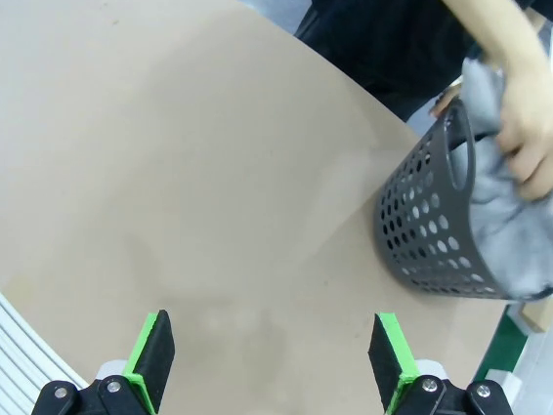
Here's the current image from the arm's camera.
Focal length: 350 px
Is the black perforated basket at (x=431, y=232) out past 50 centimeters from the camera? nope
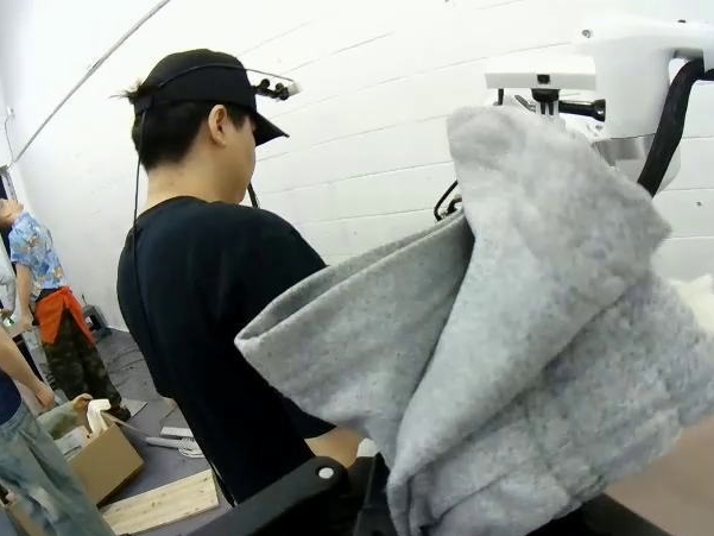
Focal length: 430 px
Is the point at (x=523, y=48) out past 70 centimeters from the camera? yep
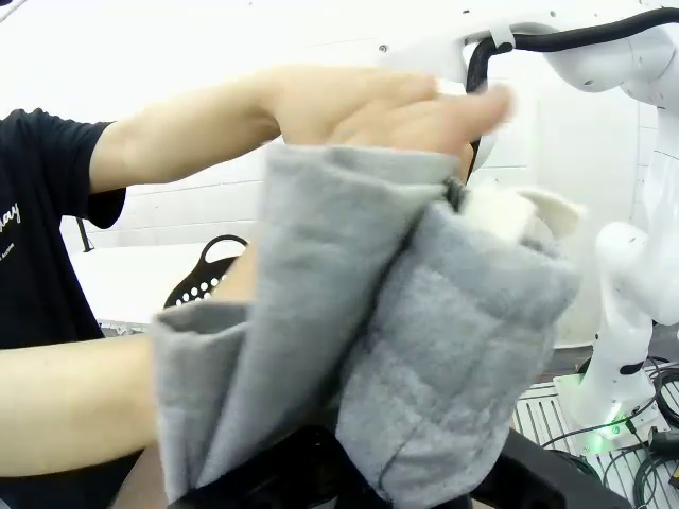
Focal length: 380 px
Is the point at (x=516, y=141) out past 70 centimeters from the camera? yep
